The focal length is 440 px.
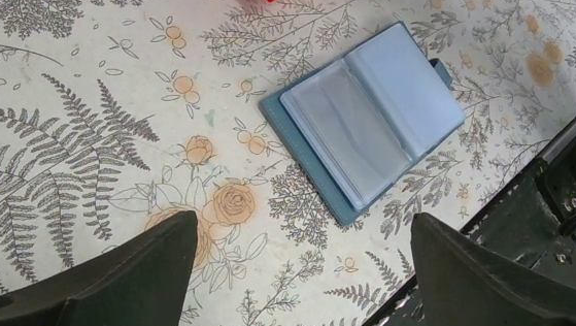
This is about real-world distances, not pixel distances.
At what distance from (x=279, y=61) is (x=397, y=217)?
0.472ft

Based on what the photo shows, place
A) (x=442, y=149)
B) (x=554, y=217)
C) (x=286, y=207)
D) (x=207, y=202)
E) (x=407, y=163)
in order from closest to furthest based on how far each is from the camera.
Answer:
(x=207, y=202)
(x=286, y=207)
(x=407, y=163)
(x=442, y=149)
(x=554, y=217)

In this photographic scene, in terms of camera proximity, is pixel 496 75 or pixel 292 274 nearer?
pixel 292 274

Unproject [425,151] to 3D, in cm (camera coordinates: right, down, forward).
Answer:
(10.7, -0.9, 34.0)

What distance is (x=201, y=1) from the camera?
30.9 cm

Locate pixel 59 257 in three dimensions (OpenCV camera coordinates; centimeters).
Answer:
(-11.8, 4.9, 23.5)

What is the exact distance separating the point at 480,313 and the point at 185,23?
0.268 metres

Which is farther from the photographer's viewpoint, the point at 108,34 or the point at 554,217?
the point at 554,217

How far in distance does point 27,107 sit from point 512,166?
380 mm

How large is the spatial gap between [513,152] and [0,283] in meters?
0.400

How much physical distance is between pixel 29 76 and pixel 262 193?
0.149 metres

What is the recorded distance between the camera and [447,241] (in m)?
0.111

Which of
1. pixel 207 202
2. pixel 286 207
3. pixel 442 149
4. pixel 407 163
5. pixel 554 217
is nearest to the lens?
pixel 207 202

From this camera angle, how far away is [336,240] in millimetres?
303

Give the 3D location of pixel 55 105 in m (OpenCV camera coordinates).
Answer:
(-0.130, -0.032, 0.254)

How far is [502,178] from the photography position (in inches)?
15.14

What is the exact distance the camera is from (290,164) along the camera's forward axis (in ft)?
0.997

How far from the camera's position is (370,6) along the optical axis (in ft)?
1.227

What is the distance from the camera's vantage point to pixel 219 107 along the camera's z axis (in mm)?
294

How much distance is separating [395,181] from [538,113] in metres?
0.215

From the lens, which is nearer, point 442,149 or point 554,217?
point 442,149

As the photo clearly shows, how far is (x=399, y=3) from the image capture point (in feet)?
1.277

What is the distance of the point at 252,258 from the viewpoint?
27.6 centimetres
